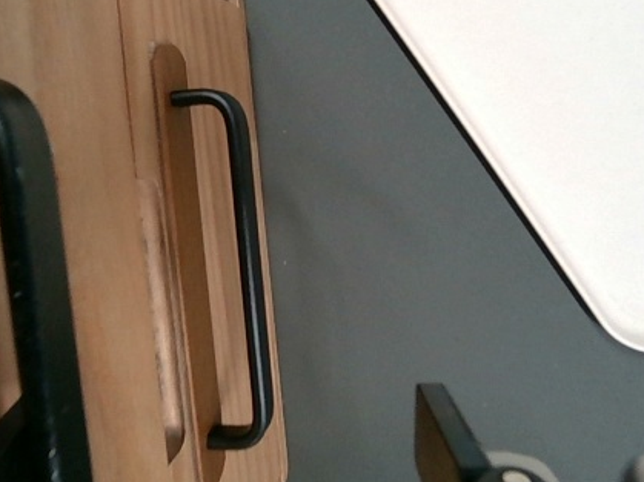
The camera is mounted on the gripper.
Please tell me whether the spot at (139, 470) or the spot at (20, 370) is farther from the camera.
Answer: the spot at (139, 470)
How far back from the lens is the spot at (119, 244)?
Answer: 215 millimetres
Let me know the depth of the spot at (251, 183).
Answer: 277 millimetres
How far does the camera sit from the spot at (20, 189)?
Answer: 115 millimetres
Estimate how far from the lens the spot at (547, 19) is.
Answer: 343 millimetres
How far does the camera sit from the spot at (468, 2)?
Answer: 348 millimetres
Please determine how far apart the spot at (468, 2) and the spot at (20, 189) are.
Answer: 306 millimetres
